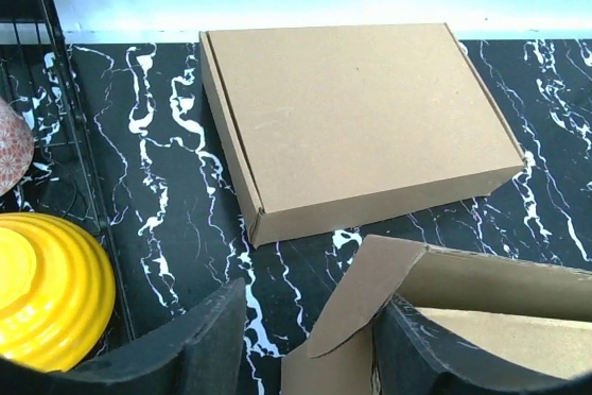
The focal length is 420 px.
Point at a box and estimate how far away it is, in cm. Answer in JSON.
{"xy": [350, 126], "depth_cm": 35.0}
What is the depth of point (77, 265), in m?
0.264
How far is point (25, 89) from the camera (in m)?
0.361
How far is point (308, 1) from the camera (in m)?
0.452
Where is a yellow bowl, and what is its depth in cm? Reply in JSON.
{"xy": [44, 274], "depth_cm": 24.4}
